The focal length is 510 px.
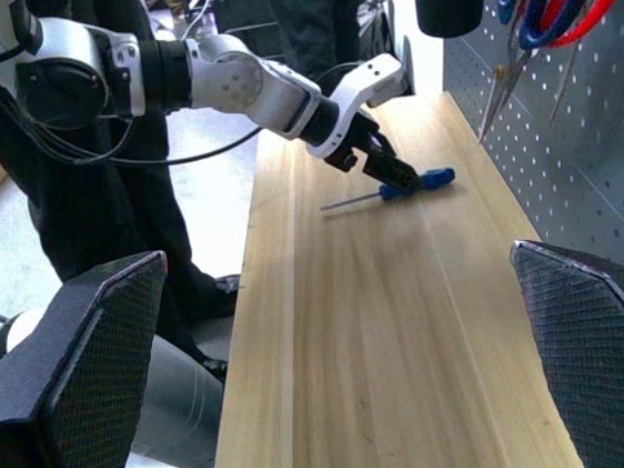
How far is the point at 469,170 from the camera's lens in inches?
23.76

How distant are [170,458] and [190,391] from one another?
0.353ft

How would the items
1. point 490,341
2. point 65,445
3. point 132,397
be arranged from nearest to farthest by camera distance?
point 65,445
point 132,397
point 490,341

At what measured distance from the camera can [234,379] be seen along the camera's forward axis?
40.8 cm

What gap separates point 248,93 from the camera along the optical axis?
1.481 ft

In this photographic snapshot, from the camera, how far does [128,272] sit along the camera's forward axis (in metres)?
0.085

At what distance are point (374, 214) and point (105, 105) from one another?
294 mm

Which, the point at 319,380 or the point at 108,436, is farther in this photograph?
the point at 319,380

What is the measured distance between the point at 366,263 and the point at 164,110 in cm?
23.4

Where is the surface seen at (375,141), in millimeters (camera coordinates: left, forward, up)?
(-66, 532, 97)

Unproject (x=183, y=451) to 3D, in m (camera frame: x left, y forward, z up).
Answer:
(0.134, 0.527, -0.228)

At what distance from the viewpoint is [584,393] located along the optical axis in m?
0.082

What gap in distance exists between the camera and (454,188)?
22.76 inches

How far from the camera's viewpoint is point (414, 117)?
73.4 cm

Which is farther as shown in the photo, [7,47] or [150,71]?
[150,71]

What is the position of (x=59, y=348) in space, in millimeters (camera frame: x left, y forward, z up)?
(33, 64, -15)

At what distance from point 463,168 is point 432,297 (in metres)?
0.221

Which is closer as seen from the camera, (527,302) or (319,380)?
(527,302)

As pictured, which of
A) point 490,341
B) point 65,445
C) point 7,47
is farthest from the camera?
point 490,341

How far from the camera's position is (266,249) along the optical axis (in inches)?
21.02

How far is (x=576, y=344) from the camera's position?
0.083m

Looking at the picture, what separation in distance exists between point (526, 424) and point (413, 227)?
9.21 inches

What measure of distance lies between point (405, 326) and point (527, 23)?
0.241 metres
